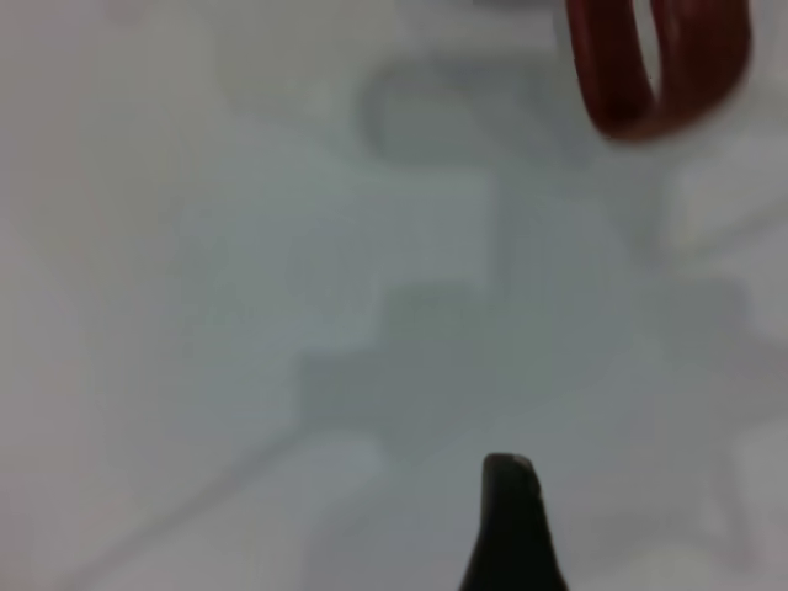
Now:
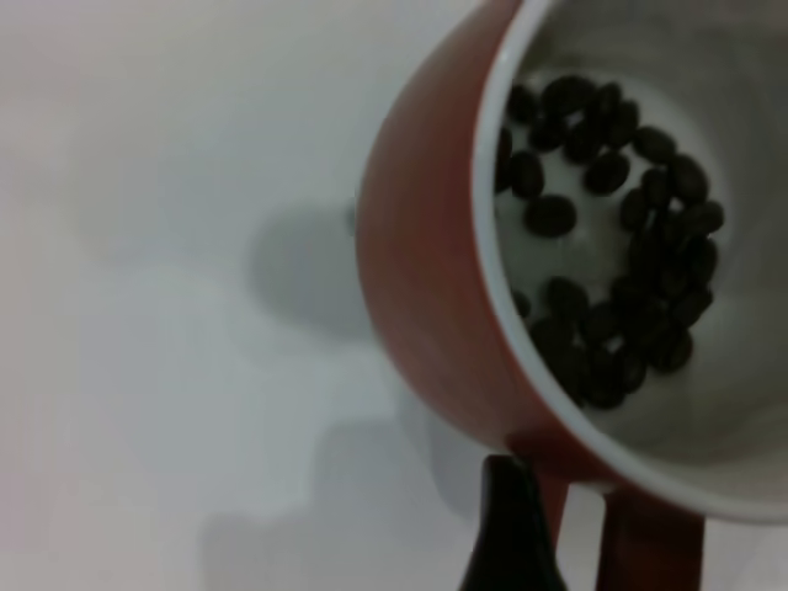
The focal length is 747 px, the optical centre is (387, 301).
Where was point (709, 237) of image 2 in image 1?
out of view
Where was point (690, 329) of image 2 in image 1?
out of view
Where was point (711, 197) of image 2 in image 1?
out of view
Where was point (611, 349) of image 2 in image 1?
out of view
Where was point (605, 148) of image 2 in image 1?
out of view
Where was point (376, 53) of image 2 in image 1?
out of view
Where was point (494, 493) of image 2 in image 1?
on the gripper
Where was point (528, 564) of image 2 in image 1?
on the gripper
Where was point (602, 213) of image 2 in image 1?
out of view
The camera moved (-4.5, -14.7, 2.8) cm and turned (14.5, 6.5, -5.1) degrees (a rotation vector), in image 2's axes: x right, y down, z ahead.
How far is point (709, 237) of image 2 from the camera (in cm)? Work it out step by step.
Same point in image 1: out of view, so can't triangulate
Estimated depth ≈ 17.8 cm
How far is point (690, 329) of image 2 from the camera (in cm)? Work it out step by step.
Same point in image 1: out of view, so can't triangulate
Estimated depth ≈ 17.7 cm
